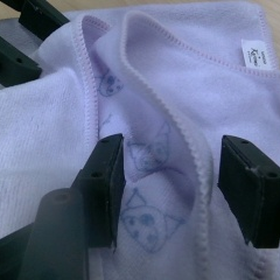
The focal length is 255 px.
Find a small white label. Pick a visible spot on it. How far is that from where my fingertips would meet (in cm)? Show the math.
Where the fingertips would meet: at (170, 154), depth ≈ 11.2 cm
Small white label: at (256, 55), depth ≈ 17.3 cm
Forward = object depth − fingertip depth = 17.3 − 11.2 = 6.1 cm
Right of the fingertips ≈ 6.4 cm
Down from the fingertips ≈ -6.4 cm
Distance = √(forward² + right² + down²) = √(6.1² + 6.4² + (-6.4)²) = 10.9 cm
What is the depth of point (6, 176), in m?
0.092
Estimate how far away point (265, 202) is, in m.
0.072
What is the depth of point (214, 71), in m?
0.164
